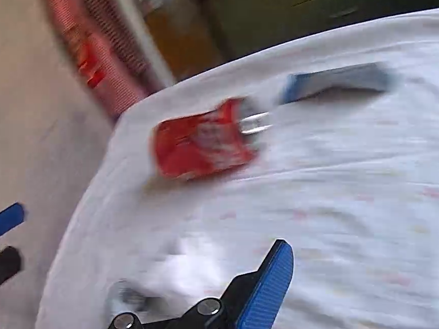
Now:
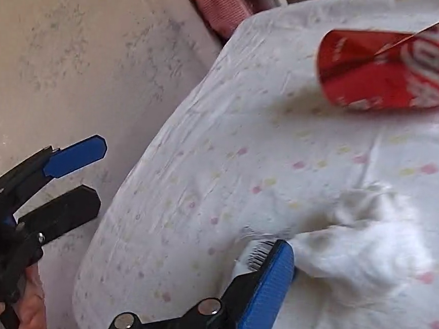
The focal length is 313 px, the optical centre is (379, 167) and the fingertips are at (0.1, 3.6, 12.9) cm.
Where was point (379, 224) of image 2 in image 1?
[178, 256]
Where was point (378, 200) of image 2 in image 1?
[179, 241]
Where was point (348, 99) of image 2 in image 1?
[176, 174]
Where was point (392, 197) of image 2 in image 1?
[193, 238]
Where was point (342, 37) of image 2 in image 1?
[167, 126]
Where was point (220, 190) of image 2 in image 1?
[113, 258]
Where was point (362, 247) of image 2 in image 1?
[164, 271]
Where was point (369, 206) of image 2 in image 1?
[174, 245]
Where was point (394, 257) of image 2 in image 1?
[189, 277]
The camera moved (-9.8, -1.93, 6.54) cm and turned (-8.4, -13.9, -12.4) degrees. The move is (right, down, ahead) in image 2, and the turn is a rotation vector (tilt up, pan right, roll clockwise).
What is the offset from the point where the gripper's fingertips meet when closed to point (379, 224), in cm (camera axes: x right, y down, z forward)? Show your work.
Match in image 1: (178, 256)
Lens distortion: too large to triangulate
Depth by eye ≈ 14.0 cm
Right of the camera = (x − centre x) × depth ÷ focal length = (379 − 379) × 14.0 ÷ 313 = 0.0 cm
Down from the camera = (y − centre y) × depth ÷ focal length = (224 − 167) × 14.0 ÷ 313 = 2.5 cm
Offset = (right, down, depth) − fingertips = (0.0, 2.5, 14.0) − (0.1, 3.6, 12.9) = (-0.1, -1.1, 1.1) cm
If I closed now, would that point be between the fingertips? maybe
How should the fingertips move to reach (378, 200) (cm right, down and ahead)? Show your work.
Match in image 1: (179, 241)
Lens distortion: too large to triangulate
Depth by eye ≈ 15.5 cm
Right of the camera = (x − centre x) × depth ÷ focal length = (378 − 379) × 15.5 ÷ 313 = 0.0 cm
Down from the camera = (y − centre y) × depth ÷ focal length = (200 − 167) × 15.5 ÷ 313 = 1.6 cm
Offset = (right, down, depth) − fingertips = (0.0, 1.6, 15.5) − (0.1, 3.6, 12.9) = (-0.1, -2.0, 2.6) cm
If I closed now, would that point be between the fingertips? no
